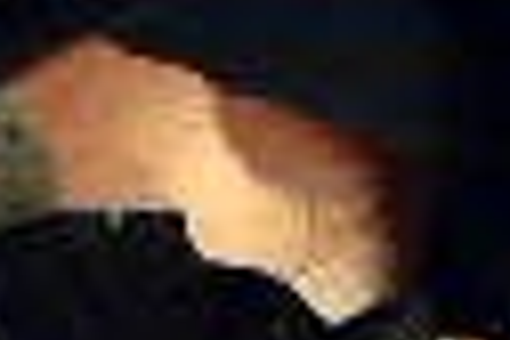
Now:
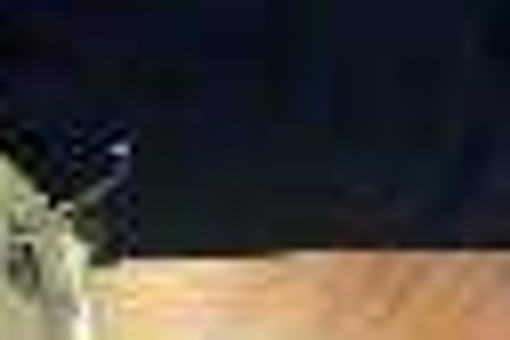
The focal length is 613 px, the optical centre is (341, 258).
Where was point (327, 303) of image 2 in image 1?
[102, 97]
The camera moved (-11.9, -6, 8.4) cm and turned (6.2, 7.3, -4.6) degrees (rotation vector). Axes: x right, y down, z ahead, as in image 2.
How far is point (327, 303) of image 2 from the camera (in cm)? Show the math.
Match in image 1: (102, 97)
Lens distortion: too large to triangulate
Estimated depth ≈ 14.2 cm
